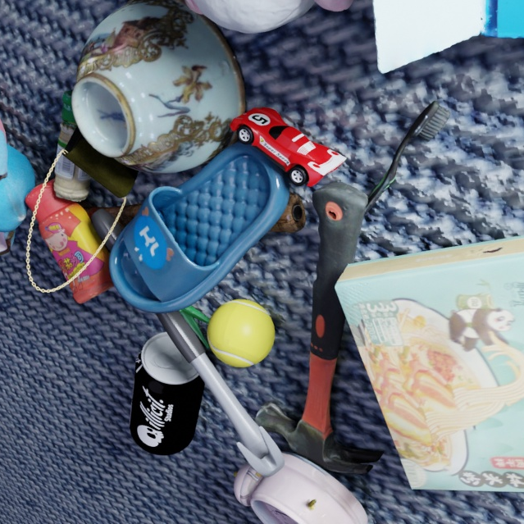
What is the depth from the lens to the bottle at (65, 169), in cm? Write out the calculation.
Edge pixels: (70, 91), (61, 198)
True size across the view ≈ 10.9 cm
Apparent size = sqrt((70 - 61)^2 + (198 - 91)^2) = 107 px
Focal length ≈ 750 px
Distance = focal length * true size / apparent size = 750 * 10.9 / 107 = 76.4 cm
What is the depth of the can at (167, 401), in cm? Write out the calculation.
Edge pixels: (165, 332), (155, 454)
True size across the view ≈ 14.0 cm
Apparent size = sqrt((165 - 155)^2 + (454 - 332)^2) = 122 px
Distance = focal length * true size / apparent size = 750 * 14.0 / 122 = 86.1 cm
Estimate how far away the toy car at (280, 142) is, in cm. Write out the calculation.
Edge pixels: (236, 116), (326, 175)
True size across the view ≈ 8.4 cm
Apparent size = sqrt((326 - 236)^2 + (175 - 116)^2) = 108 px
Distance = focal length * true size / apparent size = 750 * 8.4 / 108 = 58.3 cm
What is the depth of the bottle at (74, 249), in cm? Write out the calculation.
Edge pixels: (38, 184), (98, 295)
True size across the view ≈ 13.6 cm
Apparent size = sqrt((98 - 38)^2 + (295 - 184)^2) = 126 px
Distance = focal length * true size / apparent size = 750 * 13.6 / 126 = 81.0 cm
